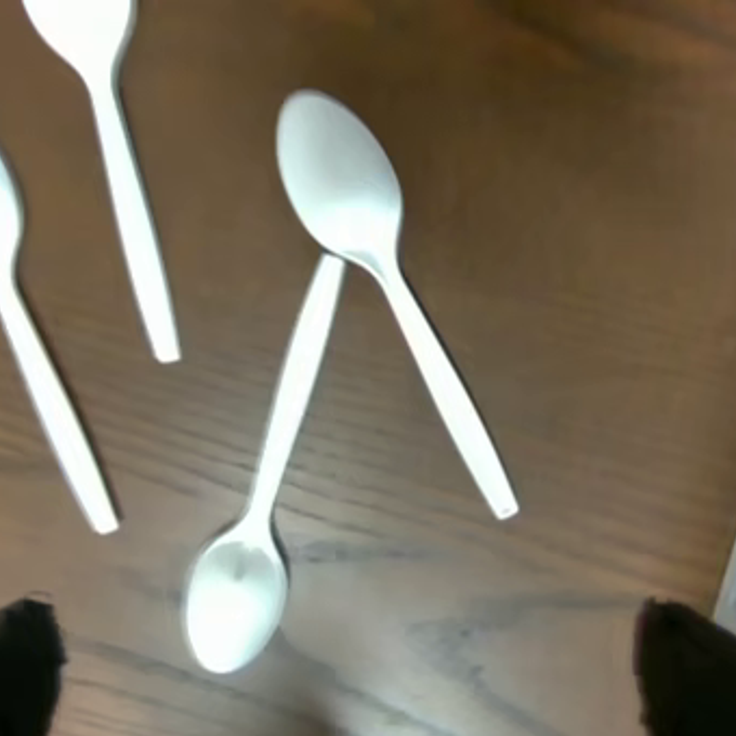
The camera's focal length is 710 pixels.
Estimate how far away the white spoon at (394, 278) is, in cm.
25.5
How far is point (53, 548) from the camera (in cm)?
27.3
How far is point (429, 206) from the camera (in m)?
0.248
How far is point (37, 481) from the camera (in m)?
0.270
